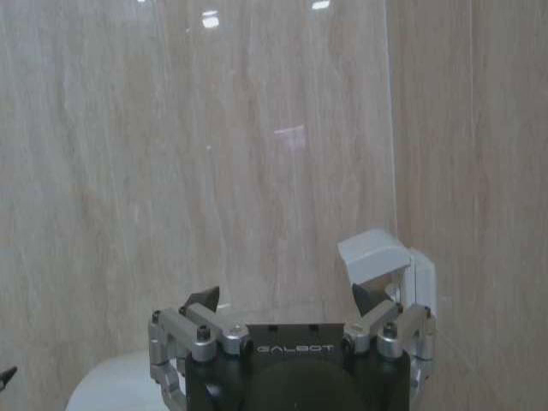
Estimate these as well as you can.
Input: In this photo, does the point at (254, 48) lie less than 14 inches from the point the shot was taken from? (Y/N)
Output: N
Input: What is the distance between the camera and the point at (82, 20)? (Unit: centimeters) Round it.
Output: About 59 centimeters from the camera.
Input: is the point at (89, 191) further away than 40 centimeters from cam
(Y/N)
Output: Y
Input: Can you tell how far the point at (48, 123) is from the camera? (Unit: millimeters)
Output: 605 millimeters.
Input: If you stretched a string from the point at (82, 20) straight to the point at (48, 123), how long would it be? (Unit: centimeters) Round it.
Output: approx 18 centimeters
